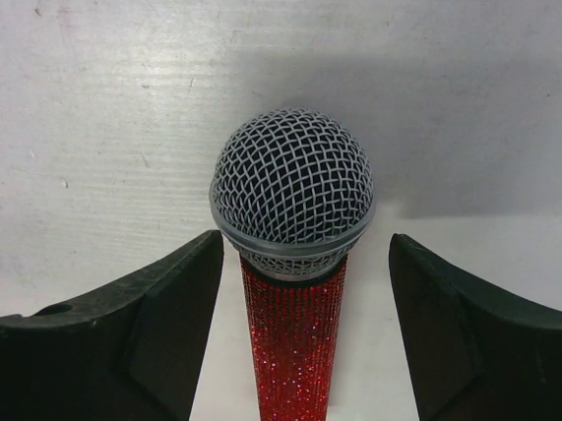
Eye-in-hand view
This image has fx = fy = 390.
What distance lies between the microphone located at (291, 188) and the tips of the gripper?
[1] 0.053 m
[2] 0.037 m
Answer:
[1]
